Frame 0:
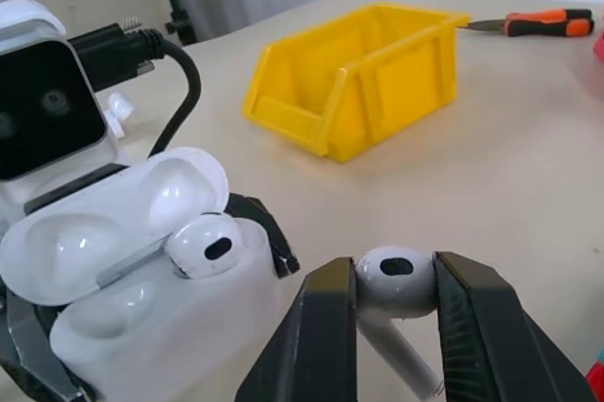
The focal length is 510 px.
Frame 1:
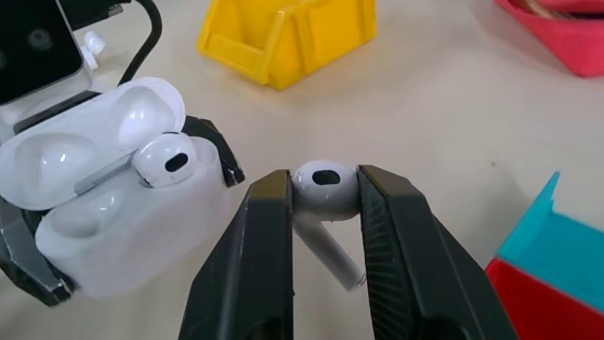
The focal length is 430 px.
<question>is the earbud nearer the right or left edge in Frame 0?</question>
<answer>Left.</answer>
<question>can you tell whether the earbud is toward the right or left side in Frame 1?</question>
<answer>Left.</answer>
